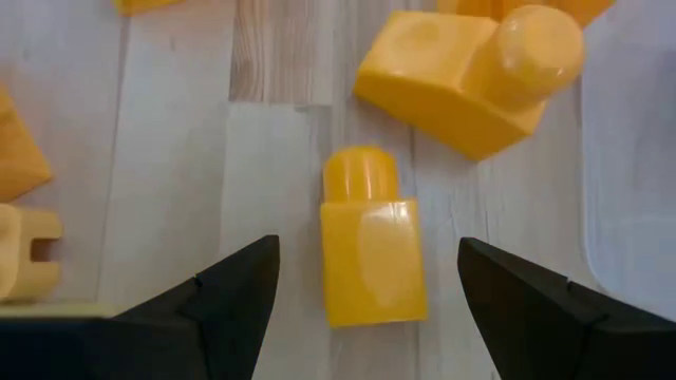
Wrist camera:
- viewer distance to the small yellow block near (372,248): 10.7 centimetres.
